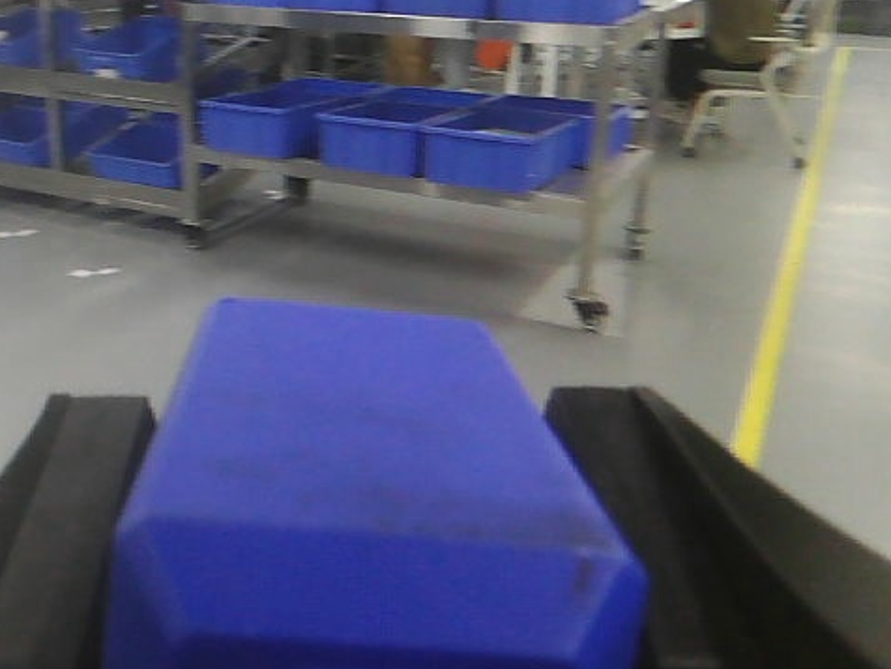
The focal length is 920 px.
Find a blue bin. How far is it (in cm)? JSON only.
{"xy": [502, 148], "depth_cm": 243.1}
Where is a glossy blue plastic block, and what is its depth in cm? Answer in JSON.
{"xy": [360, 508], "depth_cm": 7.9}
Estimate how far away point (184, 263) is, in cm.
300.4
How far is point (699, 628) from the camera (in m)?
0.079
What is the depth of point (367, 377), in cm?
10.4
